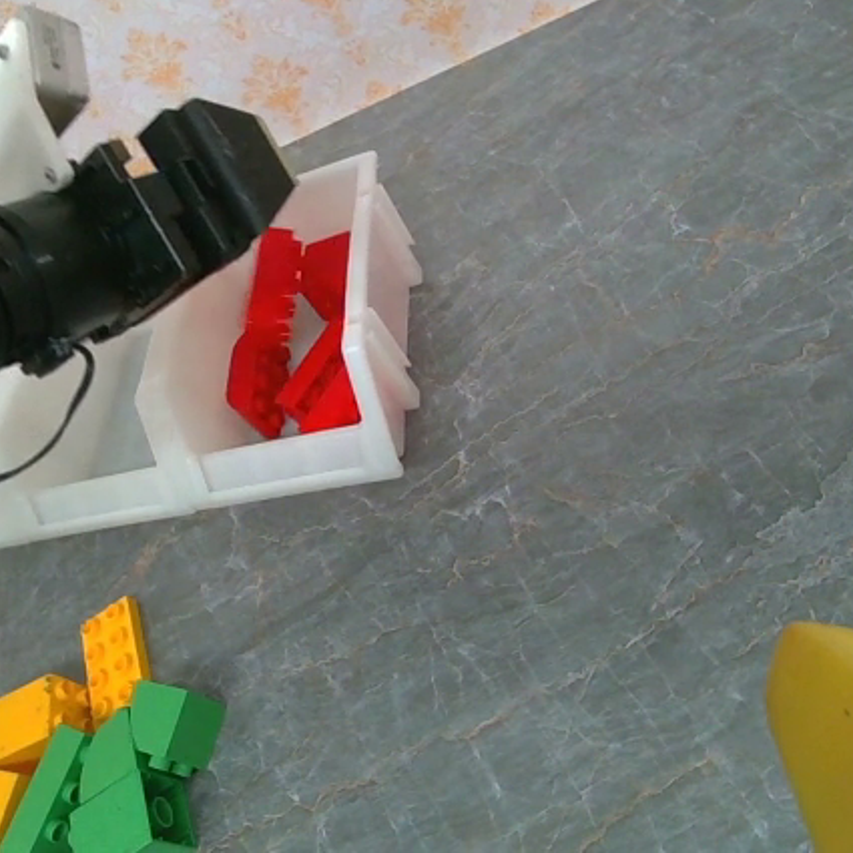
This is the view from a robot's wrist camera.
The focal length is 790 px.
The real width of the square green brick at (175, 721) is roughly 4.0 centimeters.
